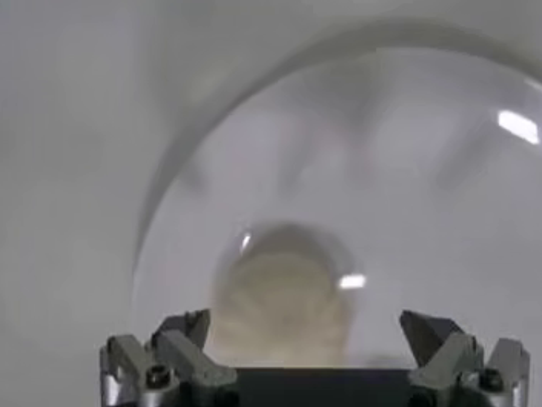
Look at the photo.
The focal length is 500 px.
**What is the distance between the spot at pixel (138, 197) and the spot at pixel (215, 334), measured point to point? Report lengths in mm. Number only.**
95

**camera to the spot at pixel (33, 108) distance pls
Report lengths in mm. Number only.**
306

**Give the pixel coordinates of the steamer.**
not visible

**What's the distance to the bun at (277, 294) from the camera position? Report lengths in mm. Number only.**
307

